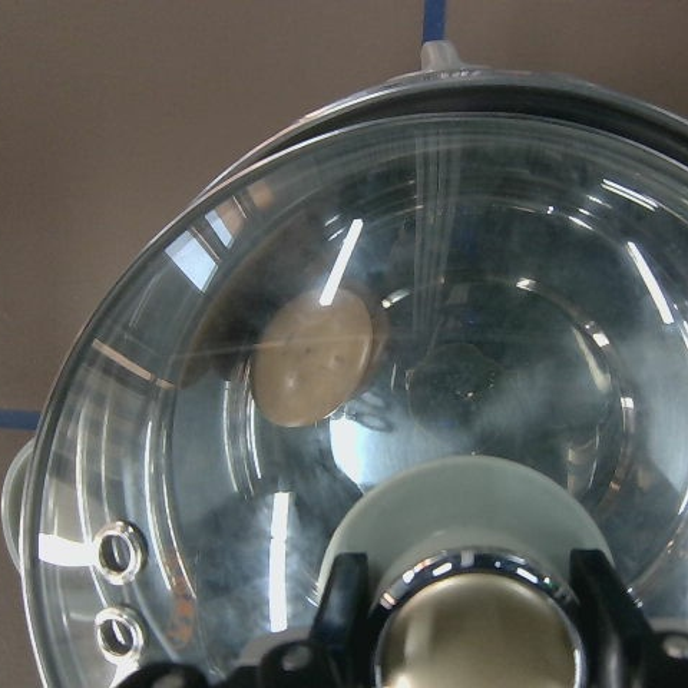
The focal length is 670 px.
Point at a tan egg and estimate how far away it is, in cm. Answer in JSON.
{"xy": [310, 359], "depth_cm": 25.2}
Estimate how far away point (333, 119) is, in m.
0.19
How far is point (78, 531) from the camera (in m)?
0.20
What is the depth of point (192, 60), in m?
0.32
